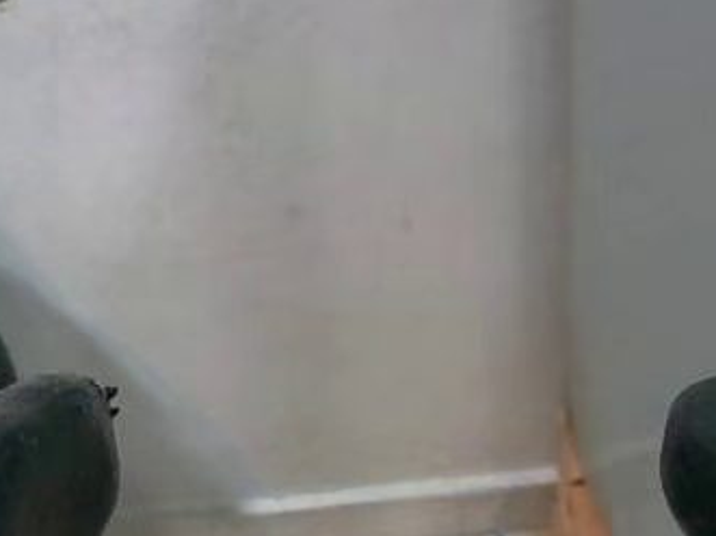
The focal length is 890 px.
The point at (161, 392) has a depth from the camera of 86.6 cm.
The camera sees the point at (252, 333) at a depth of 83.6 cm.
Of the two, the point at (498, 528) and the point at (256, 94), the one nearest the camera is the point at (256, 94).
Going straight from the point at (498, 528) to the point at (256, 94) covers 55.3 cm.
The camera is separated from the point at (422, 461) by 92.8 cm.
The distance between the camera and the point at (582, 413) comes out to 78.6 cm.
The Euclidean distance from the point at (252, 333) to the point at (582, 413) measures 31.4 cm.
